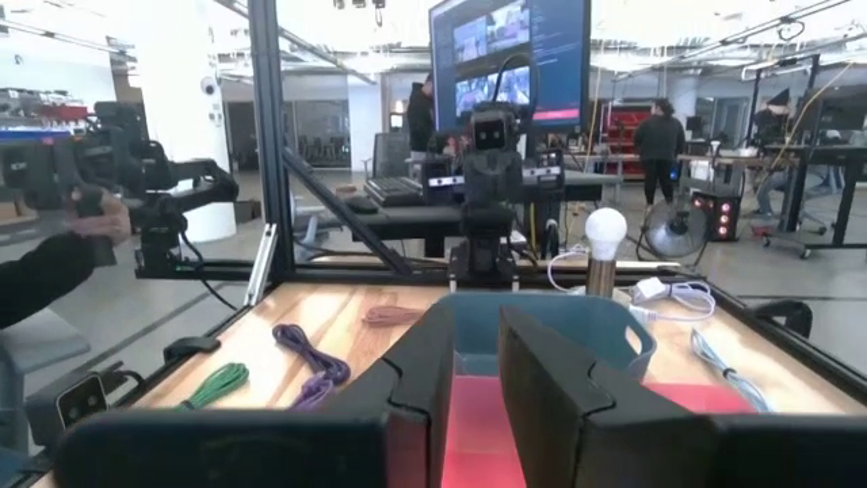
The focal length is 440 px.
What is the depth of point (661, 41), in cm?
444.4
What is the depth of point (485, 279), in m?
0.739
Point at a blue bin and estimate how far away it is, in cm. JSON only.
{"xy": [591, 319], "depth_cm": 49.2}
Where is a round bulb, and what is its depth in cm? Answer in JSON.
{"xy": [606, 221], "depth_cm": 62.5}
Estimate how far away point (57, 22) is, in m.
3.764
